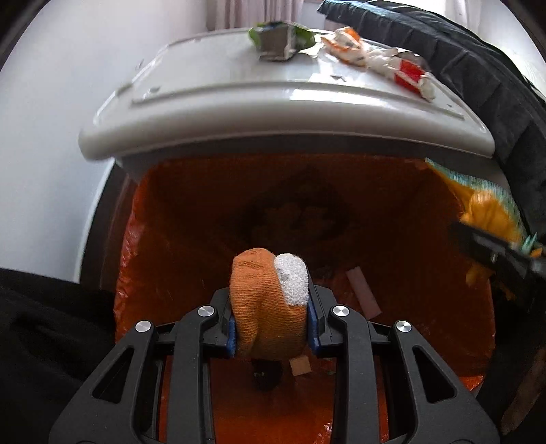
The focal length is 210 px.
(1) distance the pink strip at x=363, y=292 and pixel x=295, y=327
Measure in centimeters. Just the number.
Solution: 38.0
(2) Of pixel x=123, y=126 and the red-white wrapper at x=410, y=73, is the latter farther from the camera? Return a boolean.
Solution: True
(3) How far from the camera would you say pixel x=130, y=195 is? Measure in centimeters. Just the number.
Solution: 54.2
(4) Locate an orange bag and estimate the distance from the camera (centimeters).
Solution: x=410, y=222, 27.0cm
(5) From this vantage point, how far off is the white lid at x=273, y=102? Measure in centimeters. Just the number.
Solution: 15.4
